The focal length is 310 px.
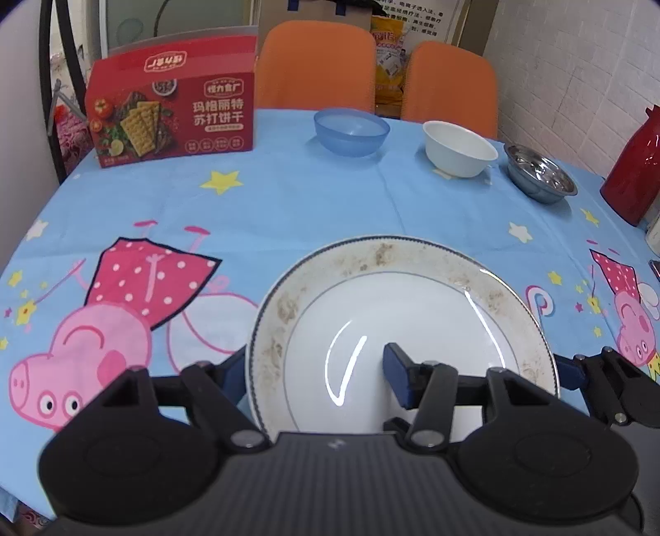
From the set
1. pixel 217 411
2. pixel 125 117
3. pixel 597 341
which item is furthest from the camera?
pixel 125 117

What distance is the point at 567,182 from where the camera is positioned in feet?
1.31

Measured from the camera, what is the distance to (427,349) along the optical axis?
0.18 meters

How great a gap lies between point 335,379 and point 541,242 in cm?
33.4

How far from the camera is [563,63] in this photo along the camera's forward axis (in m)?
0.64

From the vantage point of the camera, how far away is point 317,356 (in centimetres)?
15.6

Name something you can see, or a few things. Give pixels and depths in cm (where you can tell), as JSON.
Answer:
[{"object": "round table", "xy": [289, 198], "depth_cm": 31.0}, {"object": "red cracker box", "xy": [173, 111], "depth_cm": 29.6}, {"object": "red thermos", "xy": [635, 165]}, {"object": "white plate", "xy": [413, 313], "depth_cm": 18.7}]

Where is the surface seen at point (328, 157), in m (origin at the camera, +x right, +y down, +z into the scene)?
(-0.016, -0.152, 0.378)

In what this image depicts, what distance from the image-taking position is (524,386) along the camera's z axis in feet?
0.25

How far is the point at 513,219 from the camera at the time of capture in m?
0.35

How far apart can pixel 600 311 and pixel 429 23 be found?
1.39 m

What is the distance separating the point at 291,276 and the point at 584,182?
749 millimetres

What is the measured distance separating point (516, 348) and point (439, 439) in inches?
5.58

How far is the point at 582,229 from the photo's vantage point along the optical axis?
0.39 meters

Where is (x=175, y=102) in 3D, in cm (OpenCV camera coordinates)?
(-19.9, -20.7, 28.7)

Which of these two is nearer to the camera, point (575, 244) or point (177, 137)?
point (177, 137)

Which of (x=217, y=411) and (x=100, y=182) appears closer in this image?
(x=217, y=411)

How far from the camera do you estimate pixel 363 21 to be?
867 mm
